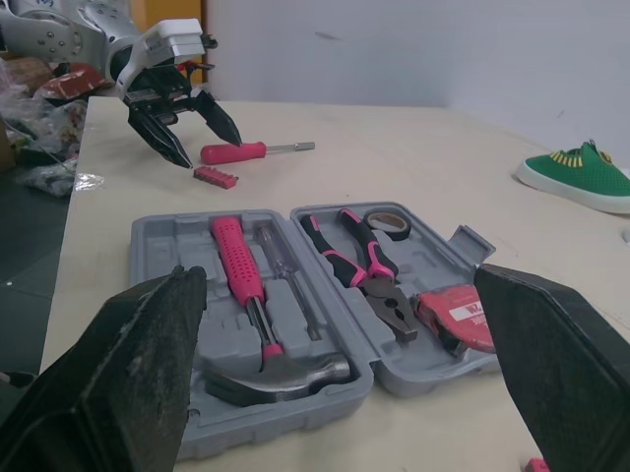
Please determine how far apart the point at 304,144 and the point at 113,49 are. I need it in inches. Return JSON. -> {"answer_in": 10.3}
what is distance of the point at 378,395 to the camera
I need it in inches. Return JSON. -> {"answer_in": 8.5}
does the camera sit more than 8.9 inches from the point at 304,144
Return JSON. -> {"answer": true}
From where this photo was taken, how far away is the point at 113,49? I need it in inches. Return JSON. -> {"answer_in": 15.5}
